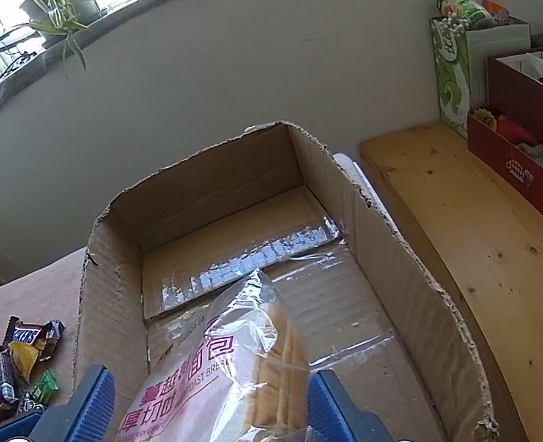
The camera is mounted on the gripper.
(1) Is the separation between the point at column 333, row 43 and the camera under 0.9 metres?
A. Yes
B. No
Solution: A
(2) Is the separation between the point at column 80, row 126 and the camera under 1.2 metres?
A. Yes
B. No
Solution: A
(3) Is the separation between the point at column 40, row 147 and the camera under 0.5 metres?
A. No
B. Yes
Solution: A
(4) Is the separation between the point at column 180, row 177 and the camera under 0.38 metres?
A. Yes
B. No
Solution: A
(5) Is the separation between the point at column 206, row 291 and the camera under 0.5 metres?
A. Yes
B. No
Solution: A
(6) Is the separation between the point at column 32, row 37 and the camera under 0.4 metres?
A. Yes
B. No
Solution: B
